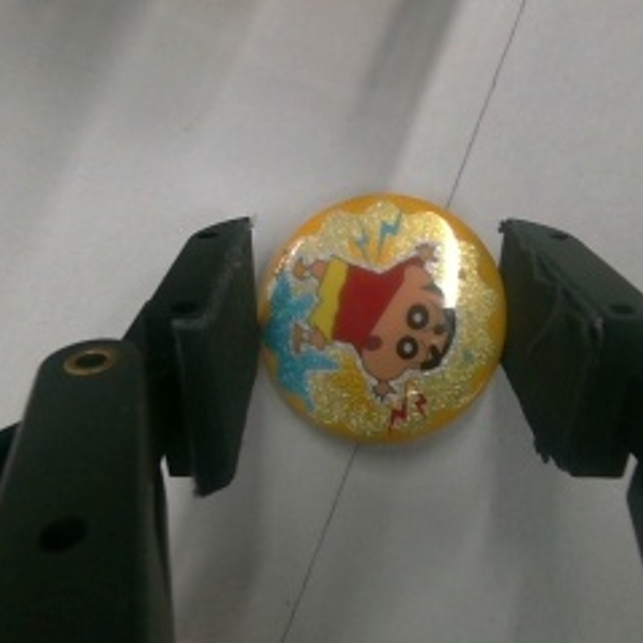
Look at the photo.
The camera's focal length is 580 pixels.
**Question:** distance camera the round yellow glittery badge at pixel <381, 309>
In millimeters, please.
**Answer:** 103 mm

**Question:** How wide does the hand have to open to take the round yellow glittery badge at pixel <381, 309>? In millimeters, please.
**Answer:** 44 mm

